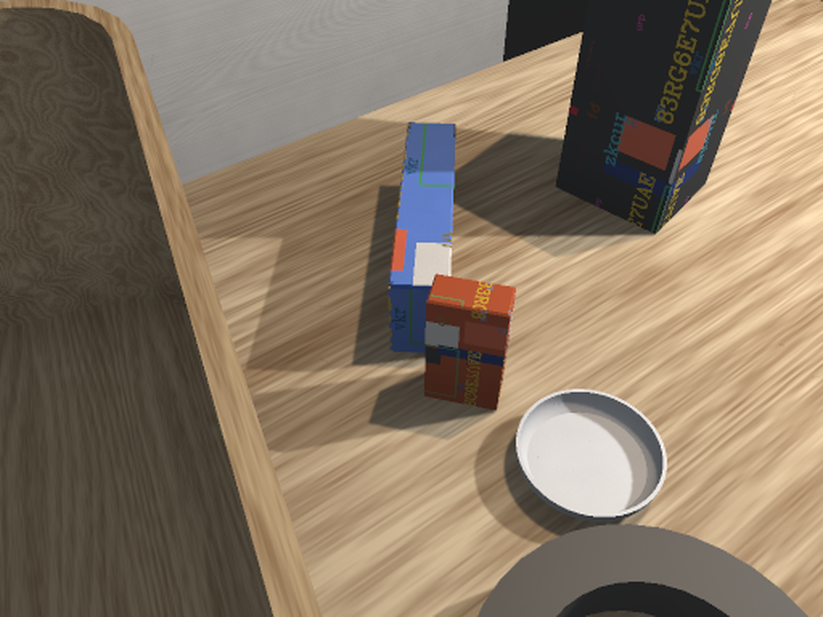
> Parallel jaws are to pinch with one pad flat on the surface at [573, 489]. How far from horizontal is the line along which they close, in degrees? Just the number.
90
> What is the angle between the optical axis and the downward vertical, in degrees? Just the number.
44
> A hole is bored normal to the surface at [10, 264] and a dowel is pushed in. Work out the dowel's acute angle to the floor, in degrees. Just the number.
0
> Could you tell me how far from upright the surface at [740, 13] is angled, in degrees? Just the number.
0
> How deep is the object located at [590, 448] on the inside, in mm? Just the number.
9
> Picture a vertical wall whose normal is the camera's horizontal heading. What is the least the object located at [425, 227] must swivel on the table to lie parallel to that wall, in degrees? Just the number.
86
